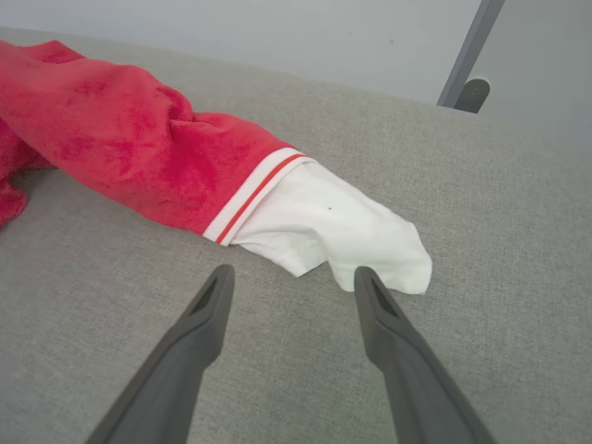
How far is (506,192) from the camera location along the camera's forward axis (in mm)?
255

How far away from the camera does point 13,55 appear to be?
196mm

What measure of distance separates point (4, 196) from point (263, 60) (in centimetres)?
48.8

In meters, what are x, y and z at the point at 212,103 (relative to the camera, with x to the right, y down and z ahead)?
(-0.082, -0.116, 0.296)

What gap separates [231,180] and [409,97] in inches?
18.50

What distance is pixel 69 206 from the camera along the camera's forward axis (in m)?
0.23

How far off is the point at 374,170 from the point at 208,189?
13.8cm

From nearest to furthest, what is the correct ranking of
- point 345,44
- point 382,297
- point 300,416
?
point 382,297, point 300,416, point 345,44

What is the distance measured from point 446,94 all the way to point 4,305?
64.1 cm

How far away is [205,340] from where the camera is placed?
7.9cm

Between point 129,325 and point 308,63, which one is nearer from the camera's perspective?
point 129,325

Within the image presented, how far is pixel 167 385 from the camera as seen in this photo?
6.4 centimetres

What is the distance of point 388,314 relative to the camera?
0.09m

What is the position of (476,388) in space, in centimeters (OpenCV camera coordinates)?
(10.4, 9.6, 17.6)

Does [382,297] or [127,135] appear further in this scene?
[127,135]

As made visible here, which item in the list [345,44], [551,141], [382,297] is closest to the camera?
[382,297]

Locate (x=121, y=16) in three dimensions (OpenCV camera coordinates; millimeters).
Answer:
(-353, -414, 591)

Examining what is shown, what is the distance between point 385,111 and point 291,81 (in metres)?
0.10

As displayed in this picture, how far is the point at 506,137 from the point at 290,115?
21.1 cm

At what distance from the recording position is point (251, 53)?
1.873ft

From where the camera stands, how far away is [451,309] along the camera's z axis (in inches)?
7.80

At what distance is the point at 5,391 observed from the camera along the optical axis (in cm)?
16.9

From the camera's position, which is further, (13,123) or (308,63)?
(308,63)
